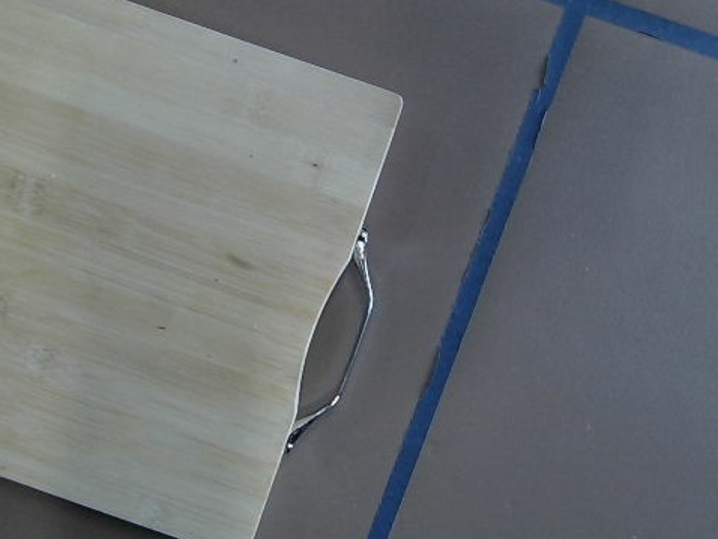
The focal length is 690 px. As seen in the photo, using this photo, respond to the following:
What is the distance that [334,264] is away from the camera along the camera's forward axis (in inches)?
13.18

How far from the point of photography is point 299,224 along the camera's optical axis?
333 millimetres

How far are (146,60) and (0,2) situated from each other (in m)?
0.076

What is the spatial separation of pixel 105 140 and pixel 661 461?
0.318 meters

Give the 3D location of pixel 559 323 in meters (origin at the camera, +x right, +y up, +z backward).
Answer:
(0.100, -0.027, -0.351)

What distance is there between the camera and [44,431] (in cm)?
33.2

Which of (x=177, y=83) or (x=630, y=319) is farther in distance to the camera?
(x=630, y=319)

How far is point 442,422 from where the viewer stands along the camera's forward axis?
351 millimetres

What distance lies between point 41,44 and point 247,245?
137mm

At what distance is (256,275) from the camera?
0.333 metres

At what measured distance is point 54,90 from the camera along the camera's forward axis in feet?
1.076

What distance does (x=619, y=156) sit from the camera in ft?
1.139

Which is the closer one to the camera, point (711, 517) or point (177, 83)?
point (177, 83)

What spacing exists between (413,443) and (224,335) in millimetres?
110

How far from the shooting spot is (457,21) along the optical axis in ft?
1.123

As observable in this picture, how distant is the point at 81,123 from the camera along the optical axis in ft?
1.077

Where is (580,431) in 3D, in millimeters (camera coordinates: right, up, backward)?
(112, -82, -353)

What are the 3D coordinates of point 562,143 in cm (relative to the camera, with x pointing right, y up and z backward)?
(9.9, 6.1, -34.6)

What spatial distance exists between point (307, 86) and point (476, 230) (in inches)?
4.25

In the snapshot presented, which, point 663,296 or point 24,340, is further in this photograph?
point 663,296

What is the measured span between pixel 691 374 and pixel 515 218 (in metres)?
0.118
